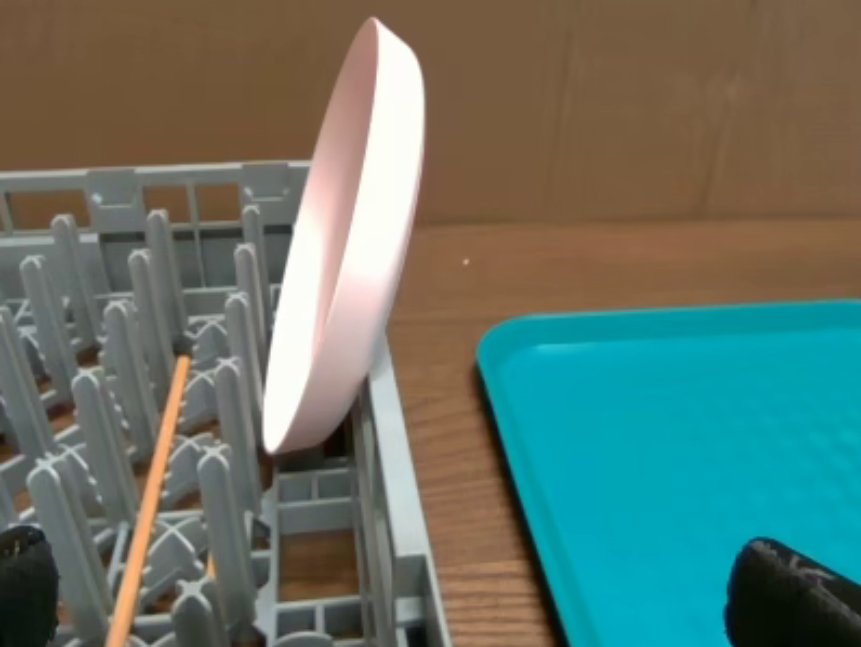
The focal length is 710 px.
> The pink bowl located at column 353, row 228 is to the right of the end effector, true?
no
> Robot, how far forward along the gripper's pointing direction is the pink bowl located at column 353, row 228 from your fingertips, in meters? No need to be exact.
0.13 m
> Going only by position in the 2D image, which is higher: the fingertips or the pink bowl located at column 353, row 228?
the pink bowl located at column 353, row 228
